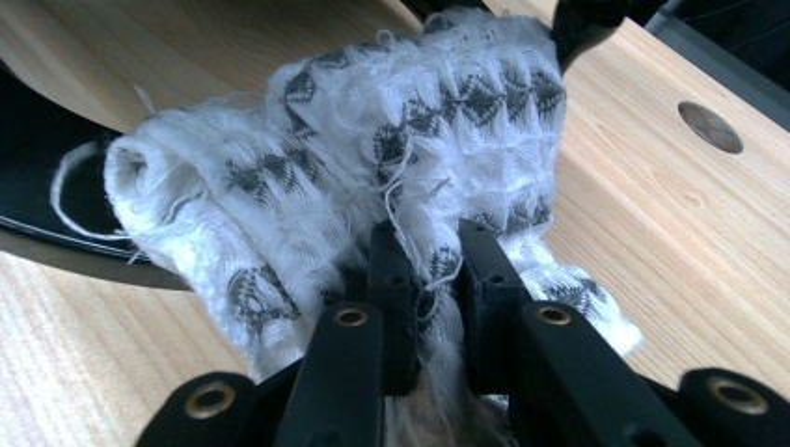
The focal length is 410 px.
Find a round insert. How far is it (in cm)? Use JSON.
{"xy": [708, 127], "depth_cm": 27.0}
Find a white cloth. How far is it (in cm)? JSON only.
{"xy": [373, 159], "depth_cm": 9.5}
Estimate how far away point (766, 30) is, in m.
1.267
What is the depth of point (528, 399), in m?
0.068
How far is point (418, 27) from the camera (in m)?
0.226
